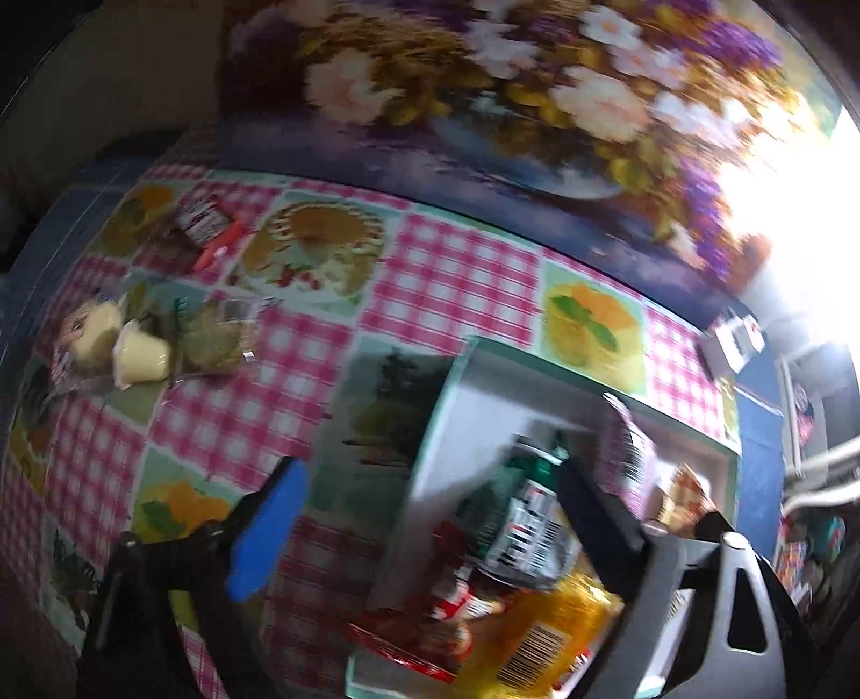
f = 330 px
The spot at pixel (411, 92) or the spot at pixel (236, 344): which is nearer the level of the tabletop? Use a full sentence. Of the spot at pixel (411, 92) and the spot at pixel (236, 344), the spot at pixel (236, 344) is lower.
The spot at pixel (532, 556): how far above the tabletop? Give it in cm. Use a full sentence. The spot at pixel (532, 556) is 5.5 cm above the tabletop.
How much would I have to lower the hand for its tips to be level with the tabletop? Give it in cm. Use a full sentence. The fingertips are 6.6 cm off the tabletop.
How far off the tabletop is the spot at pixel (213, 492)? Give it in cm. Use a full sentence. Relative to the tabletop, the height of the spot at pixel (213, 492) is 0.0 cm.
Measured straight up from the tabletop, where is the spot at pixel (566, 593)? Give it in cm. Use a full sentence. The spot at pixel (566, 593) is 3.7 cm above the tabletop.
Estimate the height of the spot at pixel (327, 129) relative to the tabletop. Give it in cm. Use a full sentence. Measured up from the tabletop, the spot at pixel (327, 129) is at 5.2 cm.
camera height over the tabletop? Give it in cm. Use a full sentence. The camera is 19.9 cm above the tabletop.
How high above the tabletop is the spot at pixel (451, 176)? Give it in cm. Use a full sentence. Relative to the tabletop, the height of the spot at pixel (451, 176) is 3.3 cm.
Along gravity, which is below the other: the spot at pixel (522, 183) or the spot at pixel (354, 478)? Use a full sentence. The one that's lower is the spot at pixel (354, 478).
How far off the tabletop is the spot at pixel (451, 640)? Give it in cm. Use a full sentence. Measured up from the tabletop, the spot at pixel (451, 640) is at 4.6 cm.
